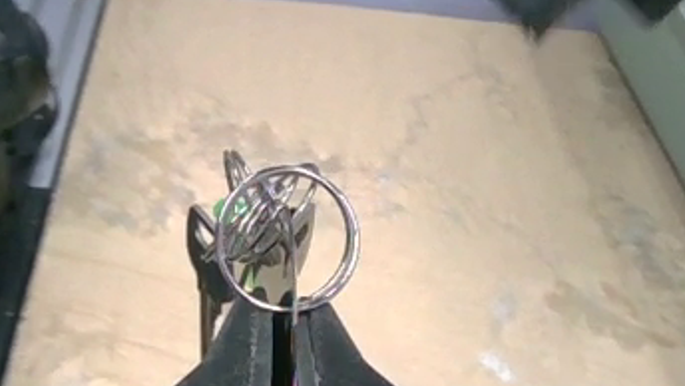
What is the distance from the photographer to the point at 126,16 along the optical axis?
629 mm

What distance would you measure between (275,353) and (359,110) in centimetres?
49.3

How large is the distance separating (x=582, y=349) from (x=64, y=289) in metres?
0.281

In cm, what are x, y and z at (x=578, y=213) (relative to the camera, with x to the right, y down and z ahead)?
(14.9, 1.3, 56.0)

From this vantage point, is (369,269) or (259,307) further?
(369,269)

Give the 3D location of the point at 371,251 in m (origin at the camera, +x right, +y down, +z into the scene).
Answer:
(0.016, 0.033, 0.508)

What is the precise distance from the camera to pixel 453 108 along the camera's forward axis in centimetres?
61.2

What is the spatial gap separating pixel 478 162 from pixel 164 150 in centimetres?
20.5

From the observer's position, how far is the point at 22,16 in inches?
15.48

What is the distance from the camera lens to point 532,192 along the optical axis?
567 millimetres

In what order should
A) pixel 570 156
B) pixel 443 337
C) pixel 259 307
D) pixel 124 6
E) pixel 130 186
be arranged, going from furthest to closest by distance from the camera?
pixel 124 6 → pixel 570 156 → pixel 130 186 → pixel 443 337 → pixel 259 307

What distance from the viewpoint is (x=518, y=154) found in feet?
1.937

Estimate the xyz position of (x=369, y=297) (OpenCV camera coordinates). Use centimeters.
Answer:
(1.4, 5.7, 48.6)

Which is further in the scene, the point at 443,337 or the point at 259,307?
the point at 443,337

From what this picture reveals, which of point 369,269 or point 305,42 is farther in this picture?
point 305,42

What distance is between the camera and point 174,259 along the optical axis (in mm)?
482

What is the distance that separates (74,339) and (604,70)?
44.7 centimetres

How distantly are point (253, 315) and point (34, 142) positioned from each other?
1.398 ft

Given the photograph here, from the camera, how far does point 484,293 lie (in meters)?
0.501

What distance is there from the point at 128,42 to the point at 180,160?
126mm

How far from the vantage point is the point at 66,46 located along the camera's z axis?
0.587 m

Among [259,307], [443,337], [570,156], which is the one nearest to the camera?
[259,307]

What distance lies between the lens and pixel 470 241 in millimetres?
528
